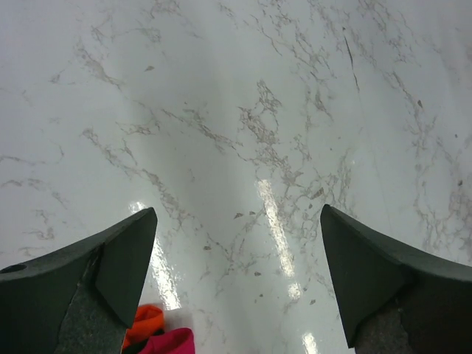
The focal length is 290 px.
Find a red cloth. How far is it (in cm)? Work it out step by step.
Position in the image: (178, 341)
Endpoints: (147, 341), (193, 341)
Span in the image = 193 - 147 = 46 px
Physical span: about 5.6 cm
Distance = focal length * physical span / span in the image = 290 * 5.6 / 46 = 35.3 cm
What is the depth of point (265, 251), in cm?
42.3
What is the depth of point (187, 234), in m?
0.394
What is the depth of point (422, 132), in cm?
48.3
